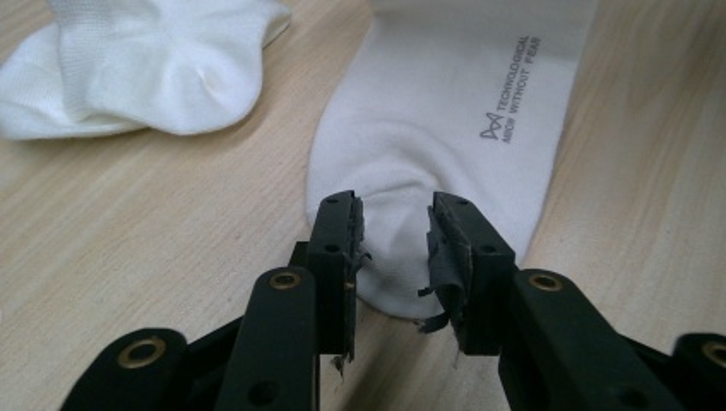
closest between the point at (401, 173) and the point at (255, 309): The point at (255, 309).
the point at (517, 29) depth value: 14.4 centimetres.
depth at the point at (334, 125): 12.3 centimetres.
the point at (579, 247) camera depth: 11.7 centimetres.
